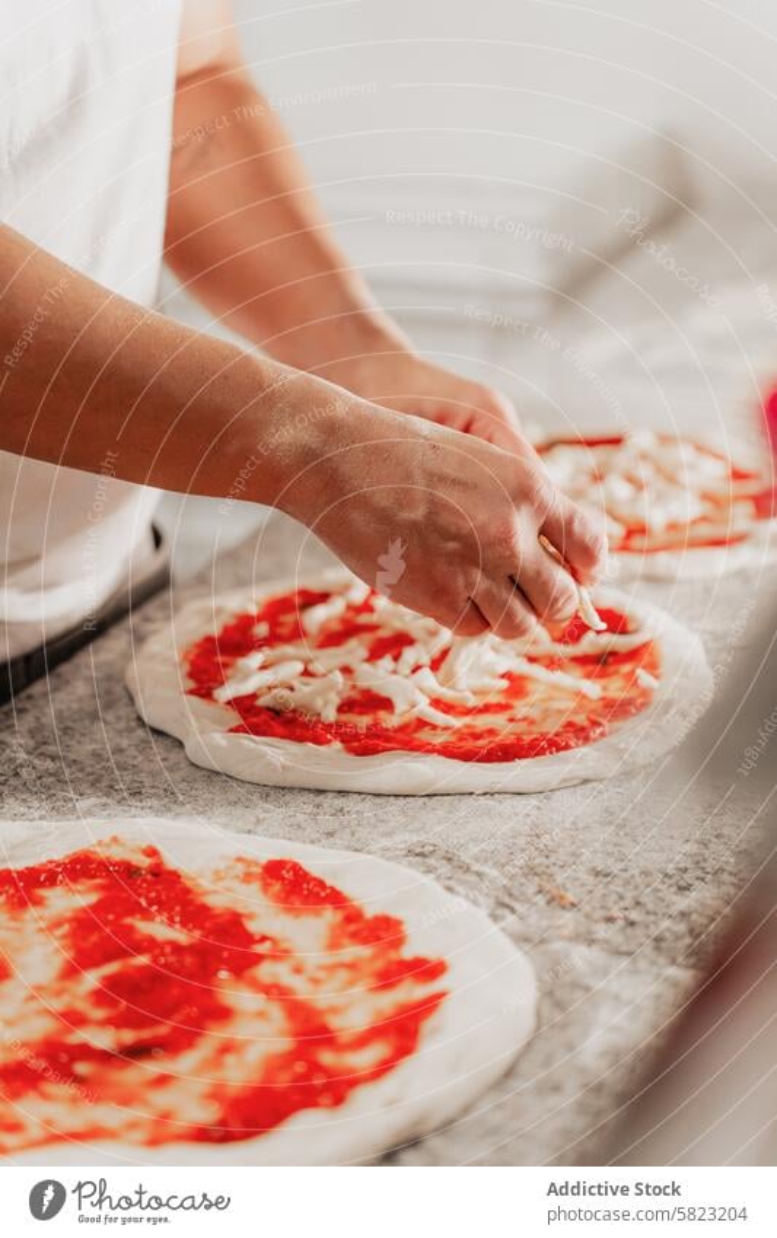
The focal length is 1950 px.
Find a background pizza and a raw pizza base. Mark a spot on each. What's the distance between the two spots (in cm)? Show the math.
Background pizza: at (666, 500), depth ≈ 130.3 cm
Raw pizza base: at (405, 769), depth ≈ 98.2 cm
Difference in the image plane ≈ 23.5 cm
Depth difference = 130.3 - 98.2 = 32.1 cm
Distance = √(difference in the image plane² + depth difference²) = √(23.5² + 32.1²) = 39.8 cm
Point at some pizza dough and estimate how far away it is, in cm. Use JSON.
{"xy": [407, 691], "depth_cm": 103.8}
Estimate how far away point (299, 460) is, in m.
0.88
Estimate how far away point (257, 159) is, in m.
1.15
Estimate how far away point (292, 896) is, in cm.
89.4
